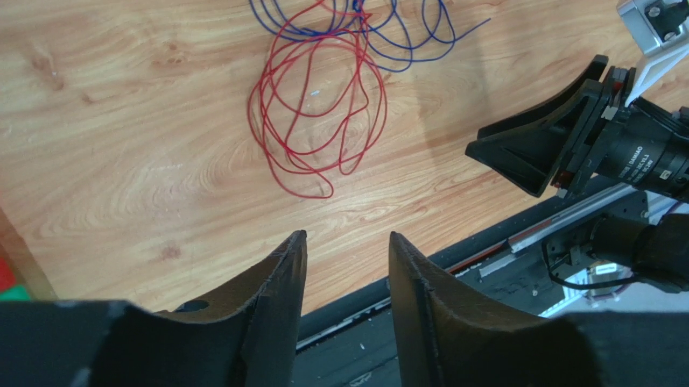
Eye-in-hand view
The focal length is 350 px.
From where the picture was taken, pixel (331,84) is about 33.9 cm away.
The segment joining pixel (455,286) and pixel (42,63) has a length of 33.7 cm.
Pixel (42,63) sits 26.2 cm from the camera.
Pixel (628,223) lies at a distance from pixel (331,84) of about 41.9 cm.
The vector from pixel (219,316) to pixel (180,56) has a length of 29.5 cm.
